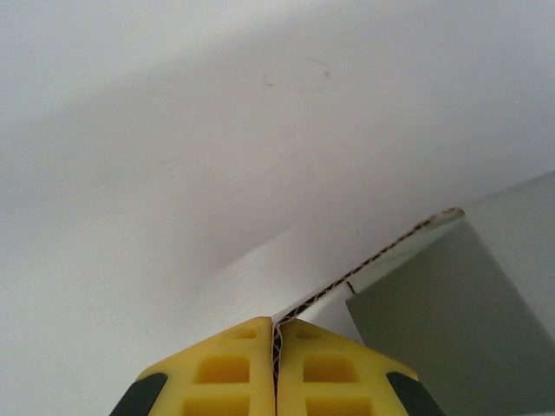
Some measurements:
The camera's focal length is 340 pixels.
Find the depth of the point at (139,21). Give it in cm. 19
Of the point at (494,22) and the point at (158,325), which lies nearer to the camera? point at (158,325)
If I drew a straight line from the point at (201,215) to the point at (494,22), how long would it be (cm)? 24
